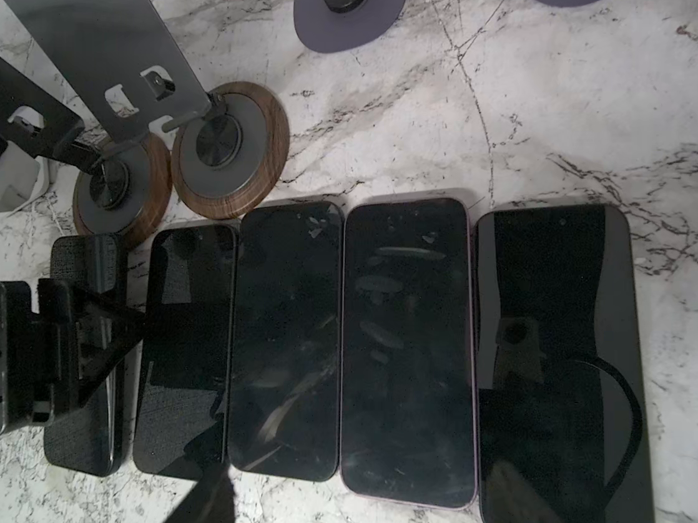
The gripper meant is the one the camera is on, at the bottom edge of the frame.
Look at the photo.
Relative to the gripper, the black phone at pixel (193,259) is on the left.
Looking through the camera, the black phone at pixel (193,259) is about 0.28 m away.
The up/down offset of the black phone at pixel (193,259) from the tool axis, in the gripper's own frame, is 0.04 m down.
